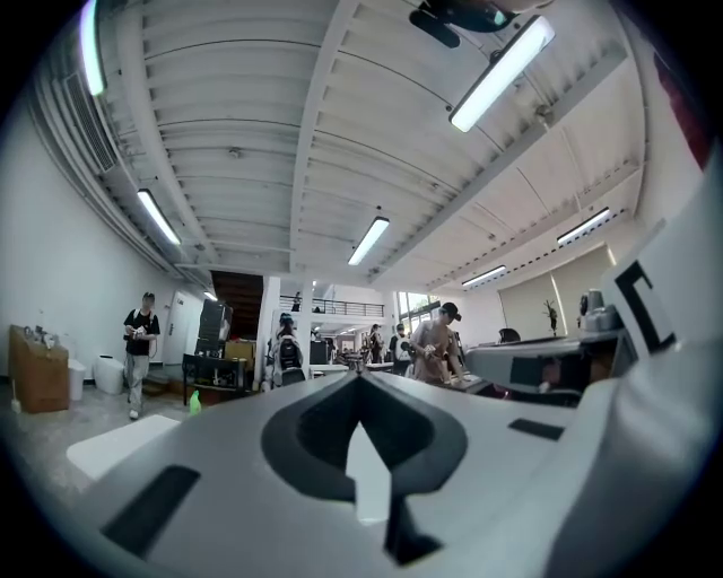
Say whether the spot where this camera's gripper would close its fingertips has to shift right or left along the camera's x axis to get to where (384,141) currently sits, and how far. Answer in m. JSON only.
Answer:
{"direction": "right", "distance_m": 0.190}

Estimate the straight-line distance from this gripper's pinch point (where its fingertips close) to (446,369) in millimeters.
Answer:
1771

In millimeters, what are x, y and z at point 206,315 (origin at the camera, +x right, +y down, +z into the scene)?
(-2958, 529, 2549)

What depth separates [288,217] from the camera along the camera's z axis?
2.043 m

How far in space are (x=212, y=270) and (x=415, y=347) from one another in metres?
3.942

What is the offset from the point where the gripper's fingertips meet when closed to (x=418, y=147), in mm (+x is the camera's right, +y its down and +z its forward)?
(513, -1362, 1170)

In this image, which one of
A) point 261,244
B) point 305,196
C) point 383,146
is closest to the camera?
point 383,146

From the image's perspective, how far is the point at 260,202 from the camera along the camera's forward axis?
1742 millimetres

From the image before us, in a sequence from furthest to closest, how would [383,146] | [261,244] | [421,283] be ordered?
[421,283]
[261,244]
[383,146]

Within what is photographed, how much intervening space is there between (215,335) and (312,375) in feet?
6.401

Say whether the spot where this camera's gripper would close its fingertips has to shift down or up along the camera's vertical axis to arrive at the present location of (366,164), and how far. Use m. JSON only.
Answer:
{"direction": "up", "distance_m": 1.272}

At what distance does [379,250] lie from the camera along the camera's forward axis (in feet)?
9.958

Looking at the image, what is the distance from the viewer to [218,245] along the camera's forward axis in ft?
7.969

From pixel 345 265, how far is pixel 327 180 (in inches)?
80.39

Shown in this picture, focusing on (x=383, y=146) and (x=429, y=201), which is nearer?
(x=383, y=146)

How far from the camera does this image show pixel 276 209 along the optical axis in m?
1.887

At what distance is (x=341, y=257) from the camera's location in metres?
3.232

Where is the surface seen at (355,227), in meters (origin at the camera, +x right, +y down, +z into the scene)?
(-0.104, -0.882, 2.410)

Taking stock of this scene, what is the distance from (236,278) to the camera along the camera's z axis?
318.1cm

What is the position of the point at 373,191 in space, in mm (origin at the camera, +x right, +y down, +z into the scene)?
(125, -1106, 1799)

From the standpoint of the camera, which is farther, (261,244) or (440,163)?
(261,244)

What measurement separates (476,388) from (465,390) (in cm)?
14.7

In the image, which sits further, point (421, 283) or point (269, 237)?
point (421, 283)

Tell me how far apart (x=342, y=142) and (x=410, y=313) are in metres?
3.972

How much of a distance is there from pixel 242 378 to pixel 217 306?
1.455 meters

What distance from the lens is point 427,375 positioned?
1575 millimetres

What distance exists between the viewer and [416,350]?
68.54 inches
